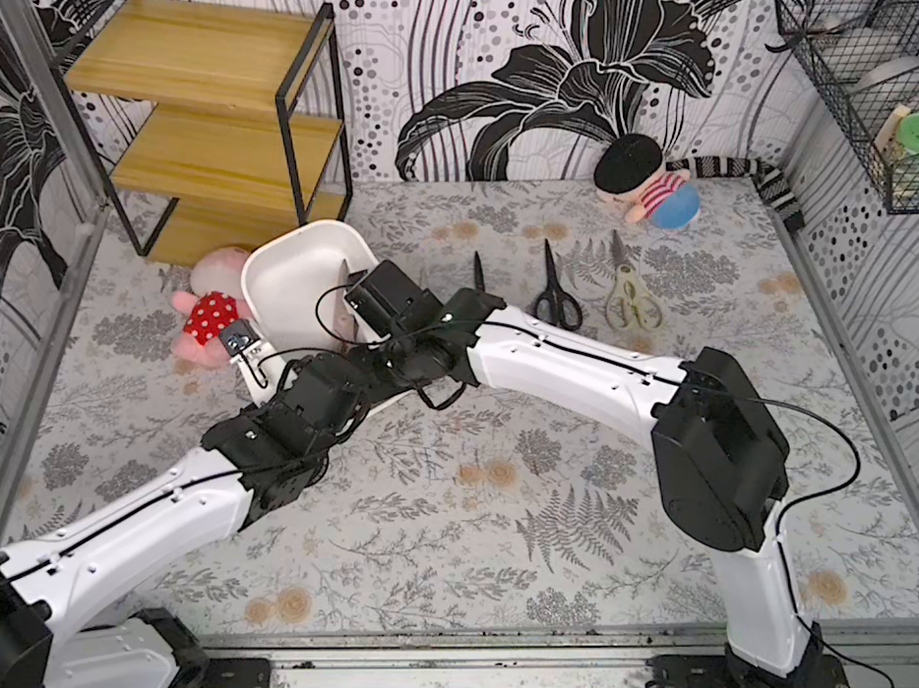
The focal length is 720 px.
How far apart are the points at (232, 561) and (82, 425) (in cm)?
28.7
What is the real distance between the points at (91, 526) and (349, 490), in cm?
45.0
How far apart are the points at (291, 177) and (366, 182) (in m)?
0.367
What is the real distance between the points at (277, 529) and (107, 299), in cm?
45.7
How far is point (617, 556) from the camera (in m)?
0.847
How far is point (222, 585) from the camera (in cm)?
83.0
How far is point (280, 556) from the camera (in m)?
0.852
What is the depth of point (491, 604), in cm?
81.4
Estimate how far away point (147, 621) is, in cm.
66.3
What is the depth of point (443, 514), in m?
0.880
